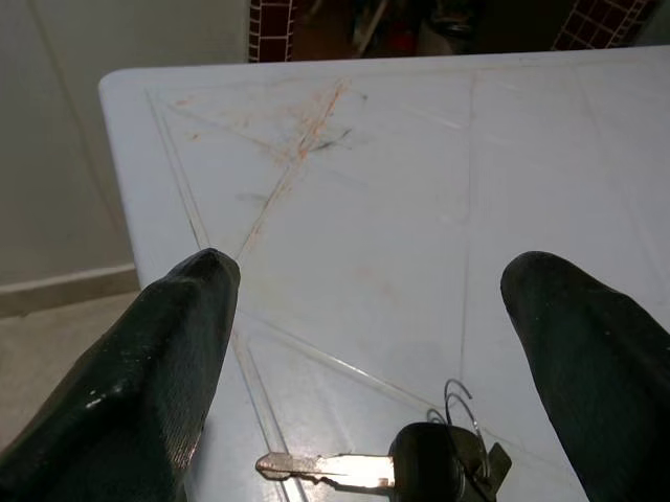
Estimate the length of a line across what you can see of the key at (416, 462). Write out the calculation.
Physical size ≈ 8.9 cm
Opposite edges: (257, 462), (510, 462)
Size in the image = 510 - 257 = 253 px
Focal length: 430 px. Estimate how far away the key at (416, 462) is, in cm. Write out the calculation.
Distance from the camera = focal length × physical size / size in the image = 430 × 8.9 / 253 = 15.1 cm
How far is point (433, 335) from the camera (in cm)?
19.0
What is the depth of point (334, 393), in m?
0.164
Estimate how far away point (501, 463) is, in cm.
14.9
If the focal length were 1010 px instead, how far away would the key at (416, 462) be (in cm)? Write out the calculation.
Distance from the camera = focal length × physical size / size in the image = 1010 × 8.9 / 253 = 35.5 cm
